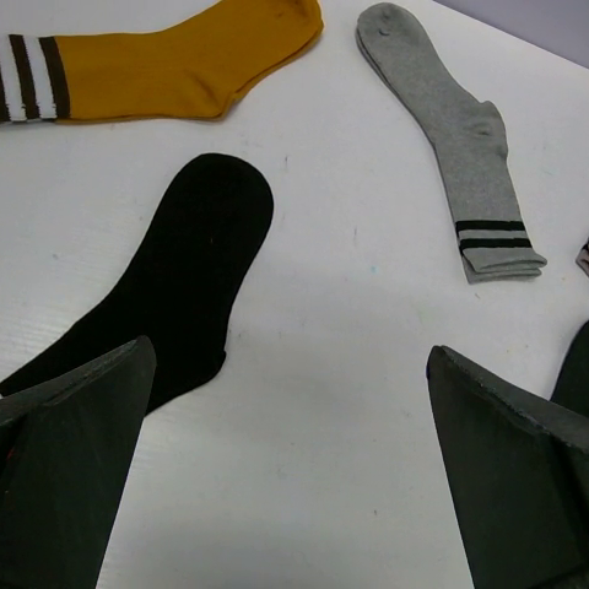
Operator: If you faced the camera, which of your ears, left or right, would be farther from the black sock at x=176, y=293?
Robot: Left
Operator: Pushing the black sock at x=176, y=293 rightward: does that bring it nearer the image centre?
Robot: Yes
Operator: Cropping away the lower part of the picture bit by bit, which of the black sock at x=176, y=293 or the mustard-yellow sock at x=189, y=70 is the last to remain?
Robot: The mustard-yellow sock
